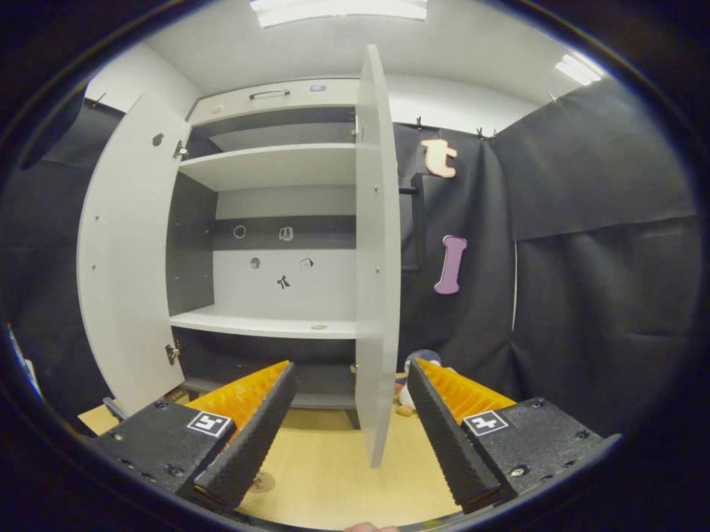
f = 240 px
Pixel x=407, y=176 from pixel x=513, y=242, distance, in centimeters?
Around 60.9 centimeters

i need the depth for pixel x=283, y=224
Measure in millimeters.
Around 729 millimeters

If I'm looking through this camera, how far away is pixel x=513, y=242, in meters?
Around 0.928 meters

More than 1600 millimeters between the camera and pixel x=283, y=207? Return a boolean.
False

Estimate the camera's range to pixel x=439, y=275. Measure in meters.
Around 0.993 meters

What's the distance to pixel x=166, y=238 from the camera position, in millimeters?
Around 439 millimeters

